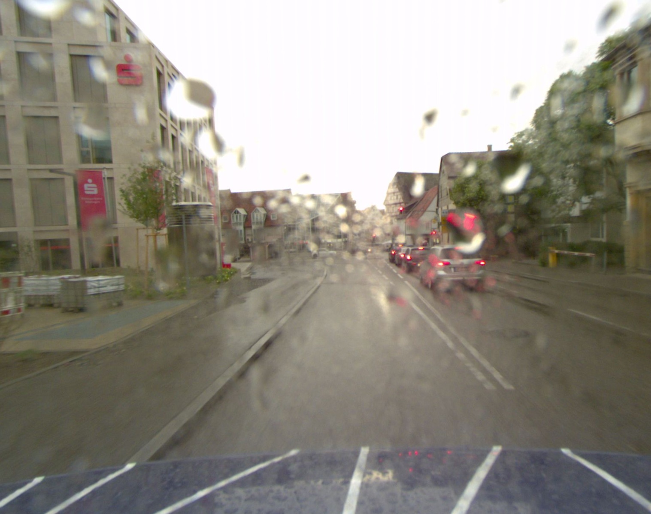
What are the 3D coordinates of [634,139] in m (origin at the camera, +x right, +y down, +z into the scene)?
(10.06, -3.80, 11.59)

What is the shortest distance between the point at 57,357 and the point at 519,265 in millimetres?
22255

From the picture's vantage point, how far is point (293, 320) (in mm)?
8931

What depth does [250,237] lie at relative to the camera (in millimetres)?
75813

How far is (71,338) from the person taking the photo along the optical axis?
8.04 metres

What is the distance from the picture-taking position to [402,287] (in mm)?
14155

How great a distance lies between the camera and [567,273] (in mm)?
16146

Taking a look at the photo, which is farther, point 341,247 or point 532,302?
point 341,247

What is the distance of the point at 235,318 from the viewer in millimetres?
9375

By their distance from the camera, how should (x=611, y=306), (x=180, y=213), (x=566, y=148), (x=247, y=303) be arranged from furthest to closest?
(x=566, y=148) → (x=180, y=213) → (x=247, y=303) → (x=611, y=306)

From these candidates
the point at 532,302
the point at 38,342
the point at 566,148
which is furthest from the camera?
the point at 566,148

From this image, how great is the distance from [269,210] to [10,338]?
7176 cm

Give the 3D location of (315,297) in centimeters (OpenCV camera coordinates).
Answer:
(-24, 136, 1334)

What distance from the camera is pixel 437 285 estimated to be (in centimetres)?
1170

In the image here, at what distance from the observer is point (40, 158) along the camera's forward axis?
85.0 ft

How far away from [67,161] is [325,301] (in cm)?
2210

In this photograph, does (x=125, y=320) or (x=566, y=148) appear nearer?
(x=125, y=320)

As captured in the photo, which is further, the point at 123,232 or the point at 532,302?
the point at 123,232

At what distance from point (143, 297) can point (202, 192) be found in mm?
28467

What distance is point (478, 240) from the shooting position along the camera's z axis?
117 ft

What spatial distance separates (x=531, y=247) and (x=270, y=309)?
39577mm

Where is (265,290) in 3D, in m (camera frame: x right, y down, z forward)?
(-2.22, 1.30, 15.74)

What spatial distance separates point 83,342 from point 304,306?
4894 millimetres
